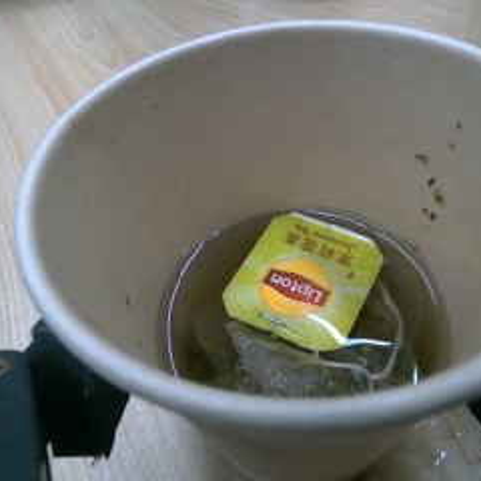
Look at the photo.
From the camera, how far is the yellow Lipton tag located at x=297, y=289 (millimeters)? ~79 millimeters.
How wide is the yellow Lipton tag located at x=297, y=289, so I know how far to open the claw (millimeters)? ~22 millimeters.
